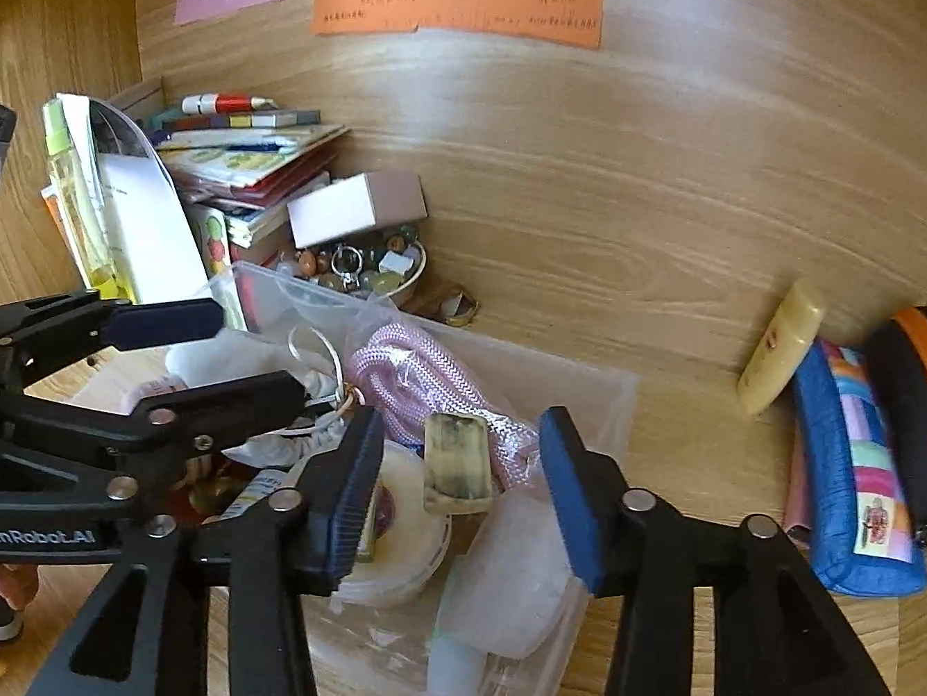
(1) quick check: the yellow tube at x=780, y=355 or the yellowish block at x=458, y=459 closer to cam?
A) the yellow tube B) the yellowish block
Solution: B) the yellowish block
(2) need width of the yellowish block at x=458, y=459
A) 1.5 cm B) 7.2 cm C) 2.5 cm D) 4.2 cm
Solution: C) 2.5 cm
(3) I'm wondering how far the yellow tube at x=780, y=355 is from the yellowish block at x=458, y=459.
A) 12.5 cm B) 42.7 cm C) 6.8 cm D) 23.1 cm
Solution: D) 23.1 cm
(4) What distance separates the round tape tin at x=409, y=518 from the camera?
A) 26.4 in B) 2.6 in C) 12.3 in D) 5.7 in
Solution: D) 5.7 in
